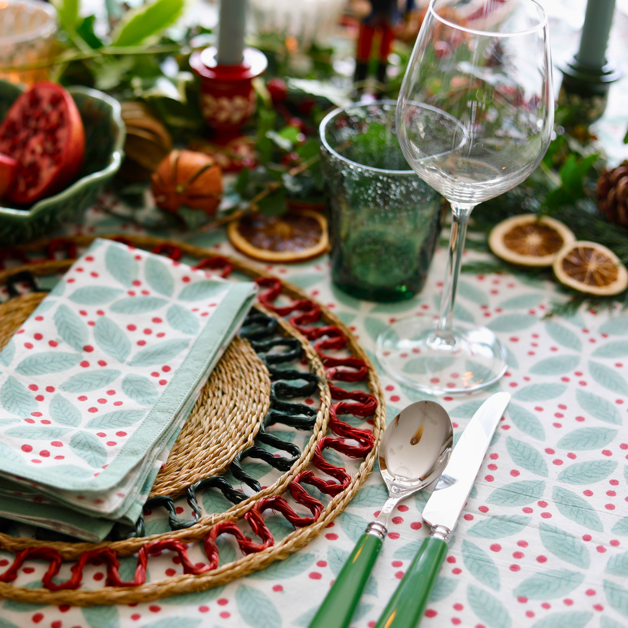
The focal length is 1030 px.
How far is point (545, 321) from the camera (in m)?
0.612
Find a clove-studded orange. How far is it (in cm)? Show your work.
Position in the image: (188, 182)
Opposite edges: (151, 180), (221, 185)
Size in pixels = sqrt((221 - 151)^2 + (185 - 180)^2) = 70 px
Actual size ≈ 4.4 cm
Depth = focal length * actual size / size in pixels = 1030 * 4.4 / 70 = 64.7 cm
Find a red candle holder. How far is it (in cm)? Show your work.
Position in the image: (228, 101)
Opposite edges: (215, 47), (233, 169)
Size in pixels = sqrt((233 - 215)^2 + (169 - 47)^2) = 123 px
Actual size ≈ 8.4 cm
Depth = focal length * actual size / size in pixels = 1030 * 8.4 / 123 = 70.3 cm
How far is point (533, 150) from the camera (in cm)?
50.8
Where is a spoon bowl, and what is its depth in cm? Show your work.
Position in the image: (416, 447)
Opposite edges: (394, 493), (436, 403)
Size in pixels = sqrt((436 - 394)^2 + (493 - 403)^2) = 99 px
Actual size ≈ 4.9 cm
Depth = focal length * actual size / size in pixels = 1030 * 4.9 / 99 = 51.0 cm
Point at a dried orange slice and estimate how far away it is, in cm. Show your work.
Position in the image: (281, 235)
Opposite edges: (229, 237), (327, 235)
Size in pixels = sqrt((327 - 229)^2 + (237 - 235)^2) = 98 px
Actual size ≈ 6.3 cm
Depth = focal length * actual size / size in pixels = 1030 * 6.3 / 98 = 66.2 cm
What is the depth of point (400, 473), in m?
0.504
